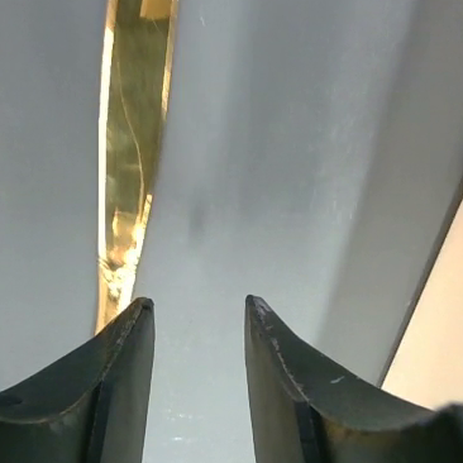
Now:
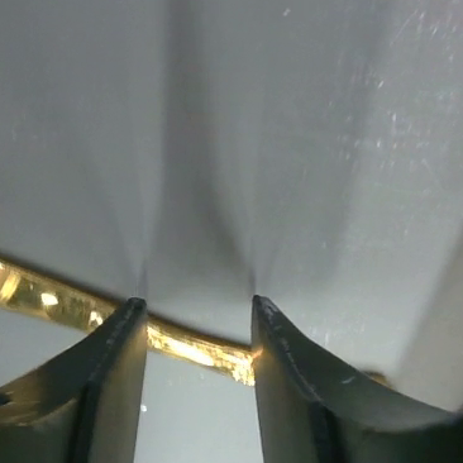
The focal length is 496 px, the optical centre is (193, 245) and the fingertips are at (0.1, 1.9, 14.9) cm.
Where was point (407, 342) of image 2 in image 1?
[325, 311]
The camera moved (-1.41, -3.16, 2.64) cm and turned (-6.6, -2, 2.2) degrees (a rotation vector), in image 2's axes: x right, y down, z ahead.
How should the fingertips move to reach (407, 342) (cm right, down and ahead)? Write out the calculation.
Same point in image 1: (325, 311)
Lens distortion: small
Corrected for the turn = (325, 311) rotated by (6.6, 2, -2.2) degrees = (344, 248)
Disparity in y = 248 - 342 = -94 px
Pixels from centre = 248 - 245 = 3 px
Depth = (focal length · move down - pixels from centre · move ahead) / disparity = (496 · (-3.16) - 3 · 2.64) / (-94) = (-1567.36 - 7.92) / (-94) = -1575.28 / (-94) = 16.8 cm
Right of the camera = (x - centre x) · depth / focal length = (407 - 193) · 16.8 / 496 = 7.2 cm
Down from the camera = (y - centre y) · depth / focal length = (342 - 245) · 16.8 / 496 = 3.3 cm
Offset = (right, down, depth) - fingertips = (7.2, 3.3, 16.8) - (0.1, 1.9, 14.9) = (7.1, 1.4, 1.9) cm
If I closed now, would that point be between the fingertips? no
